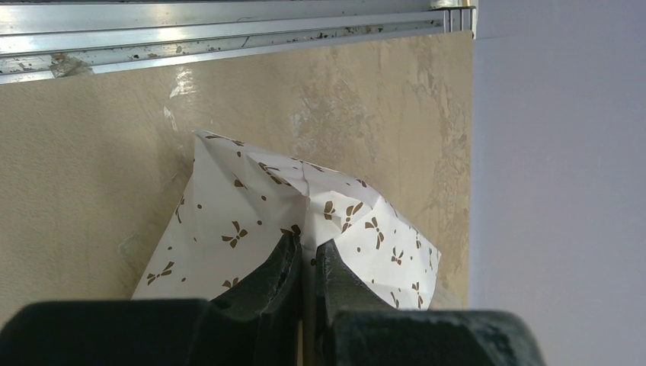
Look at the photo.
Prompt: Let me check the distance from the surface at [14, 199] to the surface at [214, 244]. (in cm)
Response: 11.1

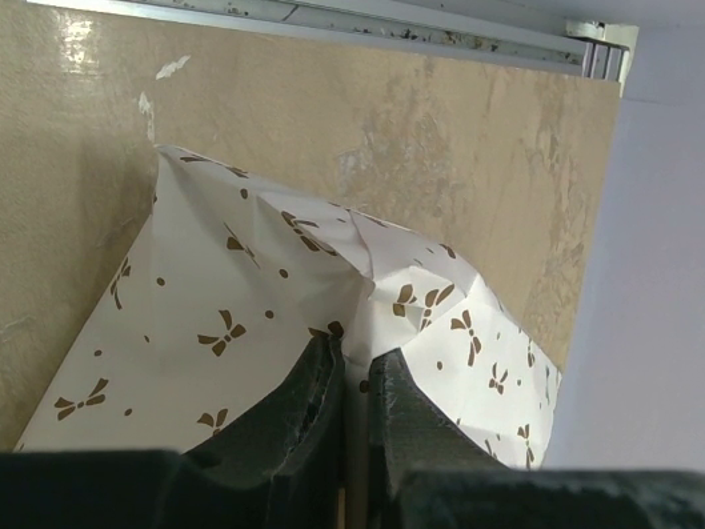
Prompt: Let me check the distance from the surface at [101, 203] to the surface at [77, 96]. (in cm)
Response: 3.7

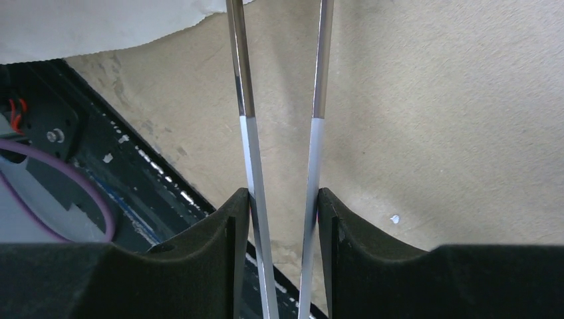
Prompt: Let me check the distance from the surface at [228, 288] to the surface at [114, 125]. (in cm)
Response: 21.2

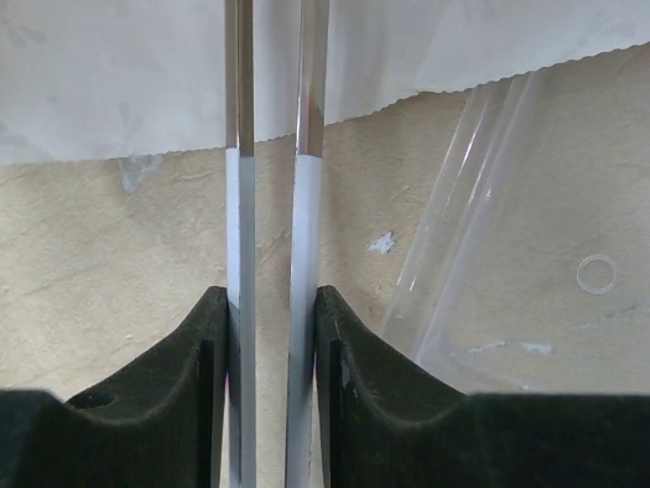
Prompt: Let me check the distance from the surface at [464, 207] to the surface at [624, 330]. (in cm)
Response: 5.7

